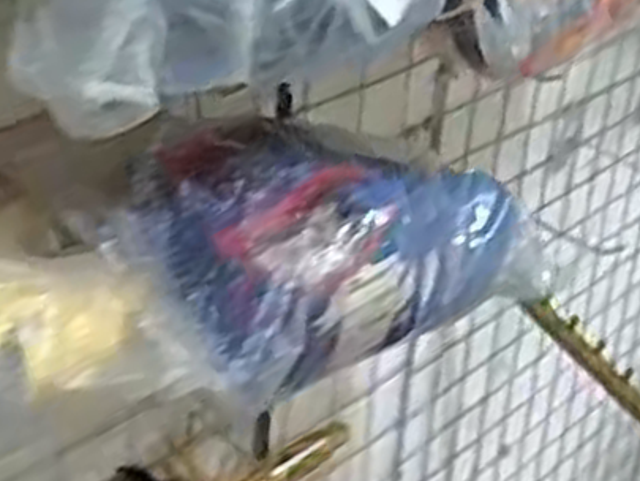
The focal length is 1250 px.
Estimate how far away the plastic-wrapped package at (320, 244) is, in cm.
70.0
